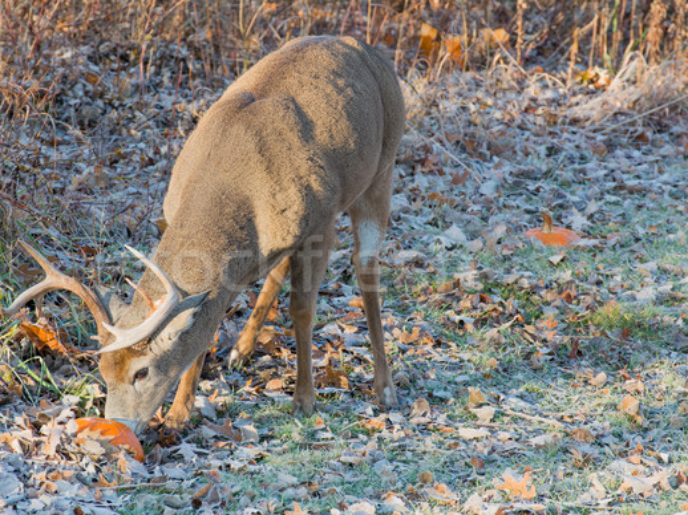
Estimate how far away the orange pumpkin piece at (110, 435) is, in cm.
873.4
